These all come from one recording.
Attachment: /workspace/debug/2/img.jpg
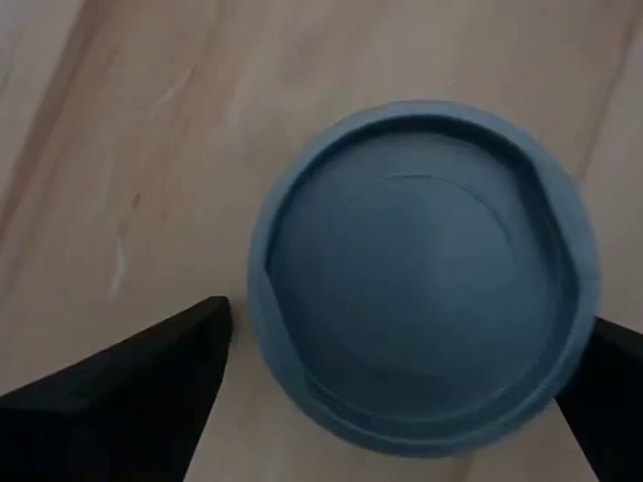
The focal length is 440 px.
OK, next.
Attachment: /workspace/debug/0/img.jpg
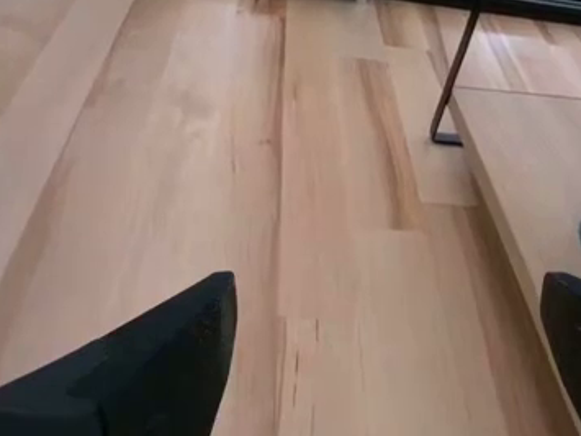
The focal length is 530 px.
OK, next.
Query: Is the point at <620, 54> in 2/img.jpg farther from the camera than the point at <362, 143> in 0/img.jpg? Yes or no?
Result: no
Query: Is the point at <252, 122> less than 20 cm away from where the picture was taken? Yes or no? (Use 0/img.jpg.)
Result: no
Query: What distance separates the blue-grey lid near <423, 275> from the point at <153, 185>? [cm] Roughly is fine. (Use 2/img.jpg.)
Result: 8
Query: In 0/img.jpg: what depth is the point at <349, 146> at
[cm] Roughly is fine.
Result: 38
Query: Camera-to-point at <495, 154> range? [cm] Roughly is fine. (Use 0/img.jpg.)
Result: 32
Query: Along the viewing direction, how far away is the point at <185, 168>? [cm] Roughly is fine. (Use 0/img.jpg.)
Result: 35
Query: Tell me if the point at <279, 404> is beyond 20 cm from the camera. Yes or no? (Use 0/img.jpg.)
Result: yes
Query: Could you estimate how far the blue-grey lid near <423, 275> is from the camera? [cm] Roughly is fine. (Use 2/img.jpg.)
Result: 9
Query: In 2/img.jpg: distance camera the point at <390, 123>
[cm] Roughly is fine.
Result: 9
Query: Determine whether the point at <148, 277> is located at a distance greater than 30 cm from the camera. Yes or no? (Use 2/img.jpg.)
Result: no
